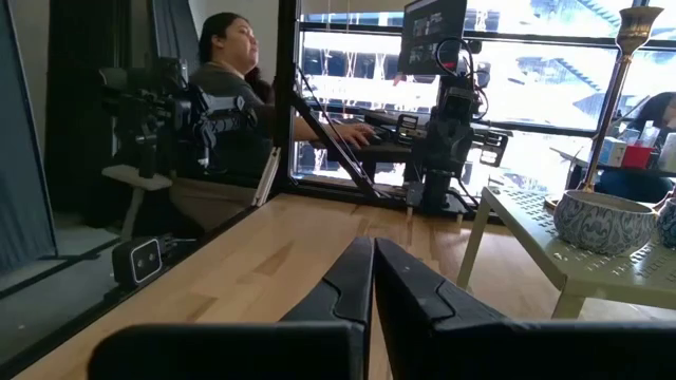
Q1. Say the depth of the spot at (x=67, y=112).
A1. 92.9 inches

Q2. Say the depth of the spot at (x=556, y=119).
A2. 122.1 inches

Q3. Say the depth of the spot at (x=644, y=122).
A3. 81.0 inches

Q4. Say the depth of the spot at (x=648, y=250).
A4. 10.3 inches

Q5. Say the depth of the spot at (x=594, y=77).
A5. 116.5 inches

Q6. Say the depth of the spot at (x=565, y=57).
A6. 118.3 inches

